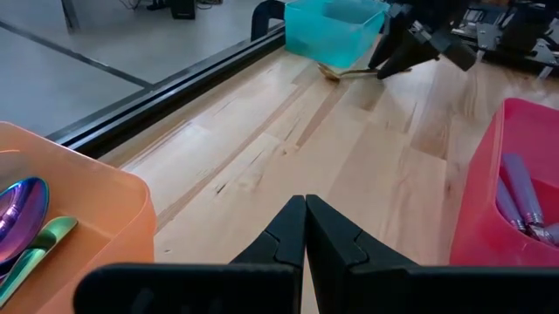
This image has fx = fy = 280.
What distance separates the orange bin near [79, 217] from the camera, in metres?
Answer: approximately 0.189 m
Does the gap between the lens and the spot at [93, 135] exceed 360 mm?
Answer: nope
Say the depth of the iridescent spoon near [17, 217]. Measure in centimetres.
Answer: approximately 16.8 cm
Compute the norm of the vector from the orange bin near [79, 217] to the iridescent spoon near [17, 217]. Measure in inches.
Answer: approximately 1.2 in
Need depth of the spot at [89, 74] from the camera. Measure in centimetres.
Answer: approximately 212.9 cm
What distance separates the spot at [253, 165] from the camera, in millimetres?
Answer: approximately 255 mm
